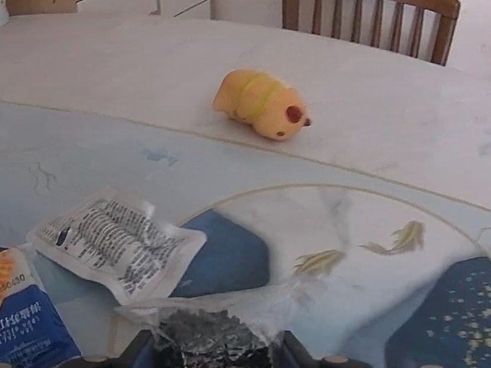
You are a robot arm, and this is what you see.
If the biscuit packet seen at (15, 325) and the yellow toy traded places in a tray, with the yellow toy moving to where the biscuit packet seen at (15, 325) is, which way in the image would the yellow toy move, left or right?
Left.
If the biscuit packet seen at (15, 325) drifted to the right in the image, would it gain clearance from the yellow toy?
No.
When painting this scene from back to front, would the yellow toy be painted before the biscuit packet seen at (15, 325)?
Yes.
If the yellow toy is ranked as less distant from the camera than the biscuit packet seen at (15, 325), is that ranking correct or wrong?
Wrong.
